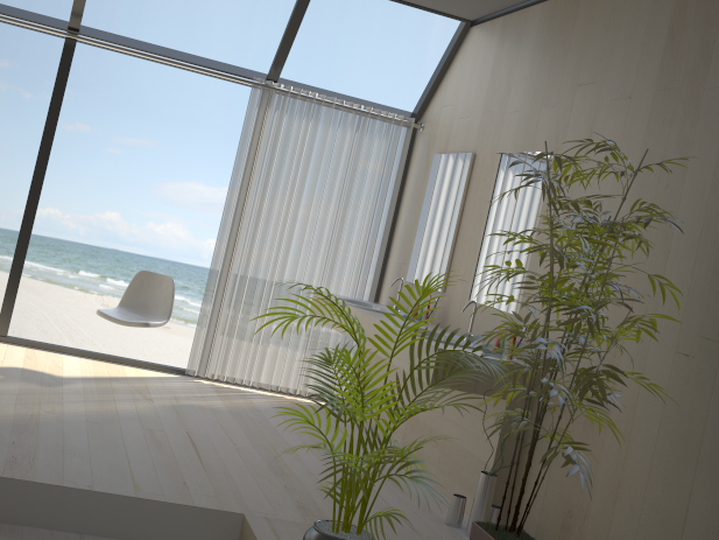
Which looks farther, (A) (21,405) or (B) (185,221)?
(B) (185,221)

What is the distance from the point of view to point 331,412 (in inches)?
128

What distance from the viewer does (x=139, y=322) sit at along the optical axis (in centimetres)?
629

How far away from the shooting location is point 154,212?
1701 centimetres

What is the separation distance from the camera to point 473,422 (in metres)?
5.24

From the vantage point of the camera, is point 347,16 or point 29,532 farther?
point 347,16

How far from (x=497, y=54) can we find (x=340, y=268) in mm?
1904

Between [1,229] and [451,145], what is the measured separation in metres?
11.6

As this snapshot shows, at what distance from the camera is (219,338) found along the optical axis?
7.05m

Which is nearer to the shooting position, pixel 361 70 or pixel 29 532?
pixel 29 532

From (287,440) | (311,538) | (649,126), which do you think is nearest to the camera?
(311,538)

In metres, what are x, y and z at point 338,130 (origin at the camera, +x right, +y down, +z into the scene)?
(-0.15, -0.98, 7.18)

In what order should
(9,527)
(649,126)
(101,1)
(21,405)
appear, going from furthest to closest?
(101,1)
(21,405)
(649,126)
(9,527)

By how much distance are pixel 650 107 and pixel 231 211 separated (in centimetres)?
328

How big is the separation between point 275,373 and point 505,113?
2.49 m

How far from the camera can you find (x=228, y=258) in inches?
276

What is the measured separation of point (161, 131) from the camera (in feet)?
55.5

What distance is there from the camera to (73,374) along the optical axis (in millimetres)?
6235

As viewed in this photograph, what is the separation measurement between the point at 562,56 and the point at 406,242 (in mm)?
2103

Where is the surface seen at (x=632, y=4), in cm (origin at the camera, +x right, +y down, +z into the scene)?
(128, -125, 482)

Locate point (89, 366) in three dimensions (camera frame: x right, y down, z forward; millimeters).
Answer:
(-1734, 618, 6616)

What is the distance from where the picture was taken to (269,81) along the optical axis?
6.98 m

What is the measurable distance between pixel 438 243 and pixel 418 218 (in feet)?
1.78
